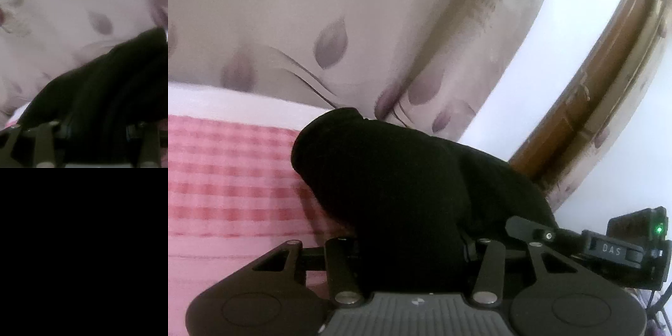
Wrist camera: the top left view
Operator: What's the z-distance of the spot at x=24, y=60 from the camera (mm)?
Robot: 626mm
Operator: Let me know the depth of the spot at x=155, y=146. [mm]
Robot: 67mm
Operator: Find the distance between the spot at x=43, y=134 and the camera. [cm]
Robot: 8.2cm
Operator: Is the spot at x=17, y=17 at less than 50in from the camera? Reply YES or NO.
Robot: YES
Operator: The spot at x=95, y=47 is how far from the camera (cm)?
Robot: 51.1cm
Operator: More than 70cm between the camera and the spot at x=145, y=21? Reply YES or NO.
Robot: NO
